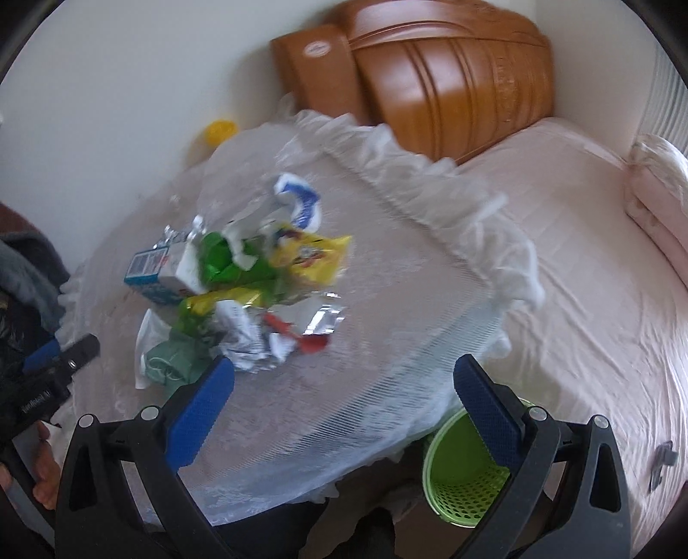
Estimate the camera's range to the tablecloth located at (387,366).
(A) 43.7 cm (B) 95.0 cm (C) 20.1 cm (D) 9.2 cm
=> C
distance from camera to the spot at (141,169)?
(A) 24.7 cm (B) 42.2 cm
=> B
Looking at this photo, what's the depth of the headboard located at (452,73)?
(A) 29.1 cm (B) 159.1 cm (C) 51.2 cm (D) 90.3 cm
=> C
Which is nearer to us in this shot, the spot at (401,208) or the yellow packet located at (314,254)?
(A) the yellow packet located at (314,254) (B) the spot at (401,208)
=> A
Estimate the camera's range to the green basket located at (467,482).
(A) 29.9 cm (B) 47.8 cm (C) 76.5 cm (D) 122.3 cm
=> B
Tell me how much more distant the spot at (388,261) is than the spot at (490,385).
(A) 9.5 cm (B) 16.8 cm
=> B
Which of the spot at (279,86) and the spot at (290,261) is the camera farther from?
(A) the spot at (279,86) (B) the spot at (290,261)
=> A
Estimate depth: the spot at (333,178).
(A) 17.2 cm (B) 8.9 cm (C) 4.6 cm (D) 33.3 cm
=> D
